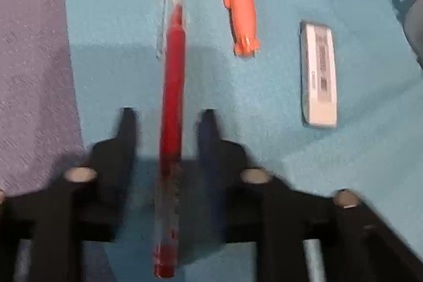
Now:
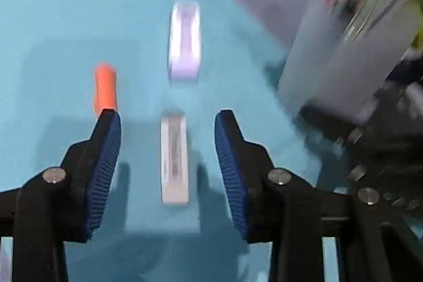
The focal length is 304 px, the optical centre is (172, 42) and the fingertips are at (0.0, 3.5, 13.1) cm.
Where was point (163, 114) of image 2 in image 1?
[304, 22]
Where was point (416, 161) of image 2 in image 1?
out of view
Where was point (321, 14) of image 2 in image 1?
out of view
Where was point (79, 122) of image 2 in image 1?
[204, 14]
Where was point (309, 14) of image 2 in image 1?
out of view
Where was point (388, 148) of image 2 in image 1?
out of view
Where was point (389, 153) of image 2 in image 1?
out of view
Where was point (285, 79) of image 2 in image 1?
[413, 15]
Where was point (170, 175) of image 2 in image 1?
[319, 90]
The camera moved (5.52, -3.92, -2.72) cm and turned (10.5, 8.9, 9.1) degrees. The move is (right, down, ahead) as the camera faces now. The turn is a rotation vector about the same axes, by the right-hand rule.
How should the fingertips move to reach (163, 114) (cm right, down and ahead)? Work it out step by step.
Same point in image 1: (304, 22)
Lens distortion: too large to triangulate
Estimated depth ≈ 20.4 cm
Right of the camera = (x - centre x) × depth / focal length = (163 - 172) × 20.4 / 304 = -0.6 cm
Down from the camera = (y - centre y) × depth / focal length = (114 - 42) × 20.4 / 304 = 4.8 cm
Offset = (right, down, depth) - fingertips = (-0.6, 4.8, 20.4) - (0.0, 3.5, 13.1) = (-0.6, 1.3, 7.3) cm
Between the fingers? no
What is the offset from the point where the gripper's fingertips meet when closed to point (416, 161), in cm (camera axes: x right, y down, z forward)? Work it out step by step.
Same point in image 1: out of view, so can't triangulate
Estimated depth ≈ 11.1 cm
Right of the camera ≈ 12.8 cm
Down from the camera ≈ 6.2 cm
Offset = (right, down, depth) - fingertips = (12.8, 6.2, 11.1) - (0.0, 3.5, 13.1) = (12.8, 2.7, -2.0) cm
Between the fingers? no
